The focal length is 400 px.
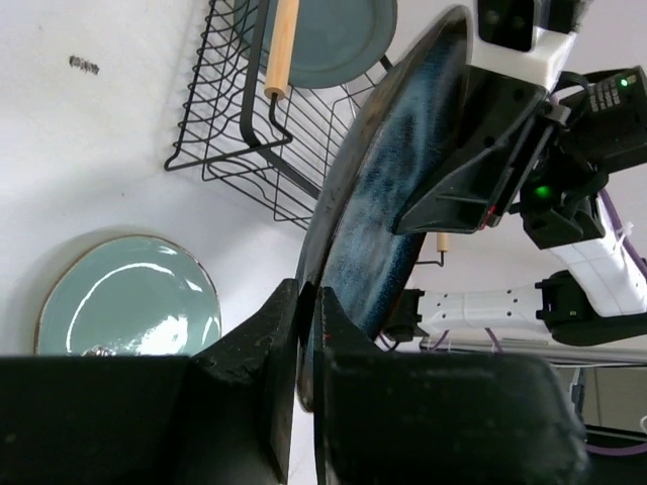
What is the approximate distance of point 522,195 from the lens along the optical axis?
0.35m

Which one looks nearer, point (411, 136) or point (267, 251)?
point (411, 136)

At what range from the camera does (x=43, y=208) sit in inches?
13.71

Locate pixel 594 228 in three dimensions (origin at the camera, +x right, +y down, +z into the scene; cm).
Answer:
(24.5, -1.6, 35.5)

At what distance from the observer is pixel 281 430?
82mm

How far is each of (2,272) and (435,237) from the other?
59.0 cm

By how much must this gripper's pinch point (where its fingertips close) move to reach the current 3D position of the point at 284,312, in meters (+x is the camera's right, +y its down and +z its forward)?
(-0.004, 0.001, -0.042)

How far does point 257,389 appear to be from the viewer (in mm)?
53

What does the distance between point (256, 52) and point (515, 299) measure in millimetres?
487

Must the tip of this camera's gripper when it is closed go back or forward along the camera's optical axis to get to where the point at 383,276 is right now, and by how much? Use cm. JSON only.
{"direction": "forward", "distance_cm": 10.0}

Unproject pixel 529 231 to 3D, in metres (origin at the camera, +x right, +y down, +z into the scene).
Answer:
(0.188, -0.013, 0.360)

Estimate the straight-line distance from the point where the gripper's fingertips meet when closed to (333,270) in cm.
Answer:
4.2

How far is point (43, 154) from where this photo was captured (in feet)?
1.16

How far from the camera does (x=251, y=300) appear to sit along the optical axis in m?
0.55

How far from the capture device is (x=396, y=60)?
85.7cm

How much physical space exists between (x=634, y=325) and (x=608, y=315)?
0.090 feet

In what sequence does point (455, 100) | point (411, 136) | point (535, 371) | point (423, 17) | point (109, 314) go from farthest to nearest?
point (423, 17), point (109, 314), point (455, 100), point (411, 136), point (535, 371)

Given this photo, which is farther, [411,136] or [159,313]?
[159,313]

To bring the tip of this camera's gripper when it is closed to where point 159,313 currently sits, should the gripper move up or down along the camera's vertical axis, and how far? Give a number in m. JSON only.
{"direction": "down", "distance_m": 0.056}

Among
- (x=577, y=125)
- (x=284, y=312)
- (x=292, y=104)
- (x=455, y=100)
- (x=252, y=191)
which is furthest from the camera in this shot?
(x=292, y=104)

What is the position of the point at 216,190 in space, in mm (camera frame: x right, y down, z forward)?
(-140, -73, 519)

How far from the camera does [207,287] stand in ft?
1.53

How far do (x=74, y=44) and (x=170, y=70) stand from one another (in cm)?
11.0

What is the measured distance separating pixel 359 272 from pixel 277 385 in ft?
0.49

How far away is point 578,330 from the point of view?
0.51m

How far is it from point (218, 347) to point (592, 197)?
15.74 inches
